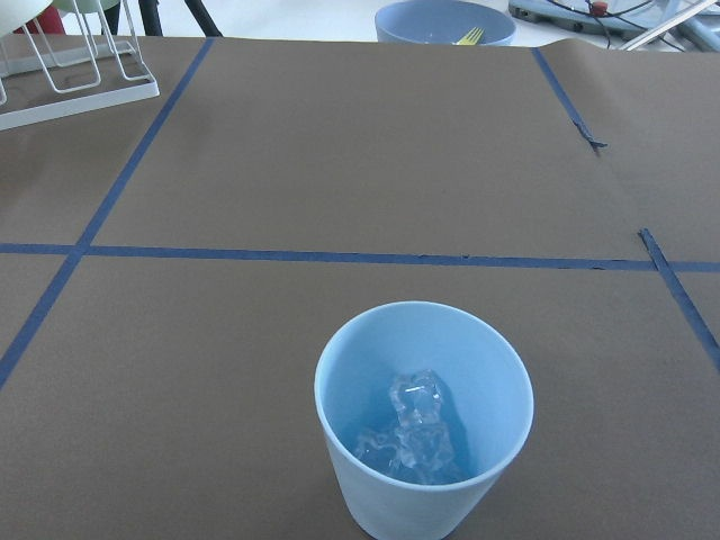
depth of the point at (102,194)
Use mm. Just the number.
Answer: 407
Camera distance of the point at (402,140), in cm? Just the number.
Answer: 47.8
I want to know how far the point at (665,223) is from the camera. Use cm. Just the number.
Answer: 39.5
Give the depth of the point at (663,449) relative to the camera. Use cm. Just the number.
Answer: 26.0
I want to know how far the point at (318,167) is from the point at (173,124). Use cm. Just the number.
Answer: 15.6
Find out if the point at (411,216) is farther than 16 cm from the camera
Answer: Yes.
